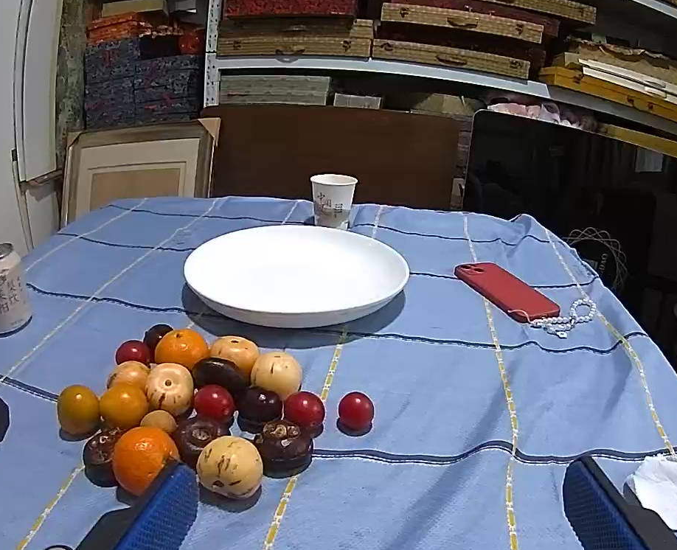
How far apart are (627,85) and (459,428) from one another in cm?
150.8

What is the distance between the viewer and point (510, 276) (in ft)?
1.932

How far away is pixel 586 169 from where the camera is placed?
1.326 metres

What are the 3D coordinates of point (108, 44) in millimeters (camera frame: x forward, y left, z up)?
(1508, 948, 961)

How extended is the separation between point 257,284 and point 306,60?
1.166 m

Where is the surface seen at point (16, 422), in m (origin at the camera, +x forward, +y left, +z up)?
(0.299, 0.278, -0.111)

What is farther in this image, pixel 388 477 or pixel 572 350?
pixel 572 350

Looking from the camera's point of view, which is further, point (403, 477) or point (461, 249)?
point (461, 249)

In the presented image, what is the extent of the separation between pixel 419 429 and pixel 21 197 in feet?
5.588

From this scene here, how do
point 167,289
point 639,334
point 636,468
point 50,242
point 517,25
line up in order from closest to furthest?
point 636,468 < point 639,334 < point 167,289 < point 50,242 < point 517,25

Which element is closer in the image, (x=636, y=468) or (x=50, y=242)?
(x=636, y=468)

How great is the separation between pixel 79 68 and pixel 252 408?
6.096ft

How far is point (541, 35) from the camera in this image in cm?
124.0

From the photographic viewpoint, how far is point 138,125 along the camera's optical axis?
5.095 feet

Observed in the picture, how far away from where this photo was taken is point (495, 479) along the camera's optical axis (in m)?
0.269

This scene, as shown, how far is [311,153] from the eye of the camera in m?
1.511

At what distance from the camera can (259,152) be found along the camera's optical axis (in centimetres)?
152.3

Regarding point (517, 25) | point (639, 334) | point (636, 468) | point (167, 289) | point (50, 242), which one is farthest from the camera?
point (517, 25)

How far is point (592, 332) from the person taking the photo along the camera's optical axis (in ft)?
1.523

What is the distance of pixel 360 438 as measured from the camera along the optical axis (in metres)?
0.317

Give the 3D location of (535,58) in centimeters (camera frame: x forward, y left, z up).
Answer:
(136.7, -66.5, 78.9)

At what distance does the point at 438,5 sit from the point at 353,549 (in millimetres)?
1581

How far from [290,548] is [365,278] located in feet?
1.207
